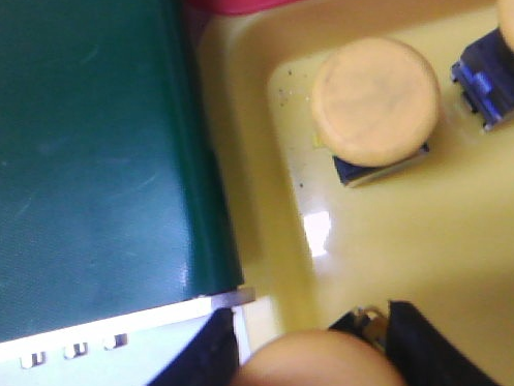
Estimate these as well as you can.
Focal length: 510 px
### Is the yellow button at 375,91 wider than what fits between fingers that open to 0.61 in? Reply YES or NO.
YES.

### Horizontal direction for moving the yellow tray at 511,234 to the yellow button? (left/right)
Left.

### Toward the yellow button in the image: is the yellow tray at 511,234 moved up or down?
Up.

